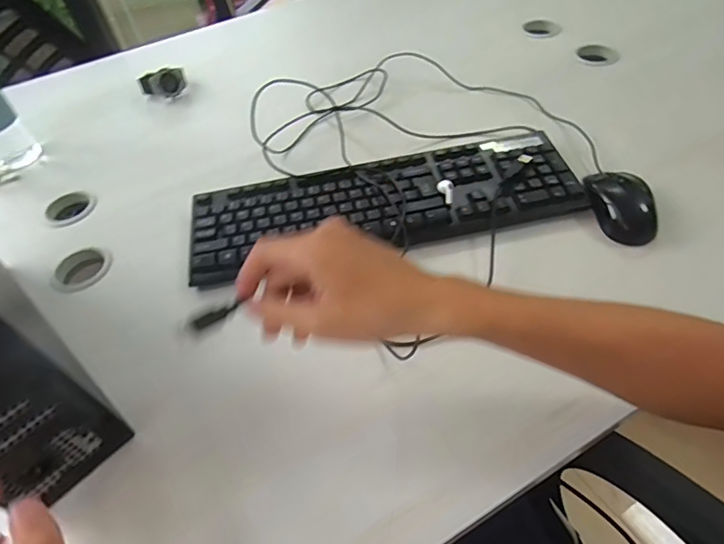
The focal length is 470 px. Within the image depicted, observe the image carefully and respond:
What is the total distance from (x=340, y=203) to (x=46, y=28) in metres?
1.055

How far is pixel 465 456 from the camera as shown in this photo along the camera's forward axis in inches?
14.92

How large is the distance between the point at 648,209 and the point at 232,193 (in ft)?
1.534

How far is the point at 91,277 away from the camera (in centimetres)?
53.8

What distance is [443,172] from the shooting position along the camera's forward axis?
0.559 meters

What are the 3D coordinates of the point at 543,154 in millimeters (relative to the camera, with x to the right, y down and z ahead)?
(215, -139, 558)

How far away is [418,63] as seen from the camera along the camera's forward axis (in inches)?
28.72

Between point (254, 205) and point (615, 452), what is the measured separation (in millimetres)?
471

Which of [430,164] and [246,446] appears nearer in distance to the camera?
[246,446]

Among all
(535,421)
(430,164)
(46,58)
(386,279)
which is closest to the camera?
(386,279)

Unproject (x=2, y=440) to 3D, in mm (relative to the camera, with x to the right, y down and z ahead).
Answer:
(-244, 114, 319)

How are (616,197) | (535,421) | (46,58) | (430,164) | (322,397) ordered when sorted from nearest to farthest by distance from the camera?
(535,421)
(322,397)
(616,197)
(430,164)
(46,58)

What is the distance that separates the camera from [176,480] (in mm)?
384

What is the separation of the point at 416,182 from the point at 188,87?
47.7 cm

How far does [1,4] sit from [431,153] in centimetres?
107.8

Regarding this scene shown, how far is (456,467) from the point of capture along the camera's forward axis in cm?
37.7

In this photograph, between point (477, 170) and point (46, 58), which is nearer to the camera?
point (477, 170)

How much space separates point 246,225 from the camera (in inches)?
21.09

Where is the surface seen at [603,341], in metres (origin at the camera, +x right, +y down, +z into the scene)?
(0.150, 0.043, 0.292)

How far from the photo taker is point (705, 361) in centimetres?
28.3

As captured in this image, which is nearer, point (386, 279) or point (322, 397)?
point (386, 279)

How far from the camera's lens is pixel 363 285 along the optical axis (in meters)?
0.303

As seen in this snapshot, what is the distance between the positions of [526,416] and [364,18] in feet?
4.323
